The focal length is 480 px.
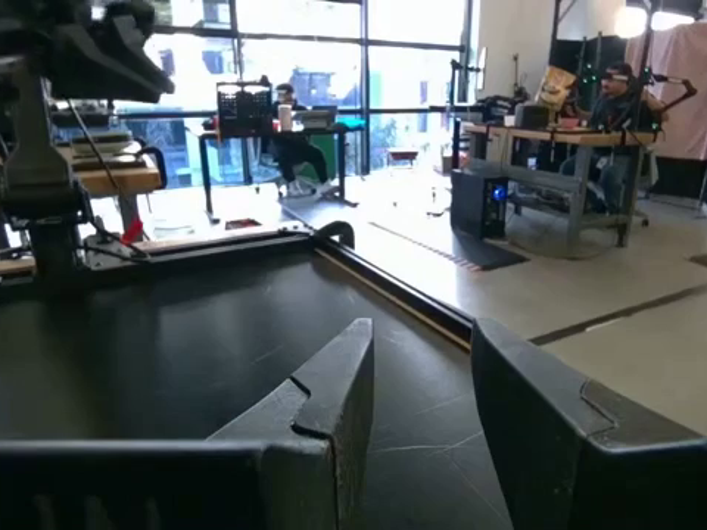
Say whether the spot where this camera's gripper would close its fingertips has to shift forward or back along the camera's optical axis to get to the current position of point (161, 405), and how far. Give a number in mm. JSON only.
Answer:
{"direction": "forward", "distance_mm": 275}

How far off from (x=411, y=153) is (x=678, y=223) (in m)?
2.50

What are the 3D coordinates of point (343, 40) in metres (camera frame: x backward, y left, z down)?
(-4.407, 0.080, -2.063)

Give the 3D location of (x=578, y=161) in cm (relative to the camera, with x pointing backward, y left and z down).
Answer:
(-312.6, -151.8, -70.1)

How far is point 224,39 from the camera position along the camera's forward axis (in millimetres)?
4034

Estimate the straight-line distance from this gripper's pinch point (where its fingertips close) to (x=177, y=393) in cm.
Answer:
34.2

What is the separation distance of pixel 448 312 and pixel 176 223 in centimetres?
305.9

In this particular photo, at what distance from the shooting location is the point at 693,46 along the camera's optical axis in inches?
146.62

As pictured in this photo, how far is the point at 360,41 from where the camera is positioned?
14.619 ft

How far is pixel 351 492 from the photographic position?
7.4 cm

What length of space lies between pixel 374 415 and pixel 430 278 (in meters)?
2.57

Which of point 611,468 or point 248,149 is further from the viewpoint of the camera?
point 248,149

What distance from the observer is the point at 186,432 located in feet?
1.15

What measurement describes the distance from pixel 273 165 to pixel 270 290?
3.48 meters

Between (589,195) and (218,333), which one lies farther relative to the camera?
(589,195)

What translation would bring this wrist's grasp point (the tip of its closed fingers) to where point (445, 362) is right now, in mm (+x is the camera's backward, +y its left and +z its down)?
(-328, -67, 71)

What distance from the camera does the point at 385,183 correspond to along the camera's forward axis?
16.016ft

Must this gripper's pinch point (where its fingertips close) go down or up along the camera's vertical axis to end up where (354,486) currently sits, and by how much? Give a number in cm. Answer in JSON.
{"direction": "down", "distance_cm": 1.8}

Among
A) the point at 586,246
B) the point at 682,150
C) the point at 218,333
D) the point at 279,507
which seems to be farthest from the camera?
the point at 682,150

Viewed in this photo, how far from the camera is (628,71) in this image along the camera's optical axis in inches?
118.89

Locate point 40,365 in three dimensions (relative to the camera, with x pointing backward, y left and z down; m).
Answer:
(-0.444, 0.277, 0.090)

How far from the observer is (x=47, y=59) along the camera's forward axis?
386 mm

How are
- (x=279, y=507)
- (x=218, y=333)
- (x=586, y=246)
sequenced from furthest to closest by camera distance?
(x=586, y=246) > (x=218, y=333) > (x=279, y=507)

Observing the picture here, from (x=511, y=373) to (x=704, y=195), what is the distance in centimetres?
526.1

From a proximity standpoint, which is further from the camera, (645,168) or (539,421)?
(645,168)

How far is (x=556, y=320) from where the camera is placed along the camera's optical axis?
2.34 meters

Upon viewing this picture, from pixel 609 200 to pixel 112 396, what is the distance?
377.6 centimetres
